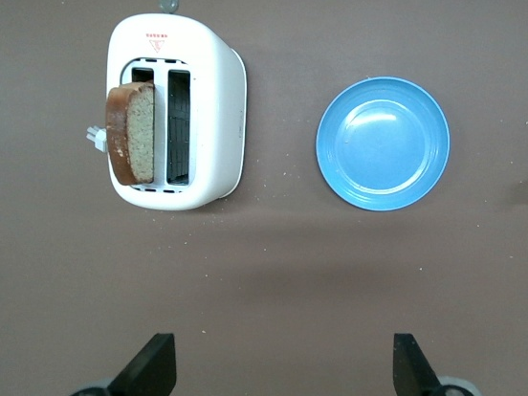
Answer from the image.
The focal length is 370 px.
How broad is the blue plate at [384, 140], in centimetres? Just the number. 20.0
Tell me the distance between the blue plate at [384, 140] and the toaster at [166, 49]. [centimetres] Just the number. 32.6
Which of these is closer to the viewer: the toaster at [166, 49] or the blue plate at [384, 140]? toaster
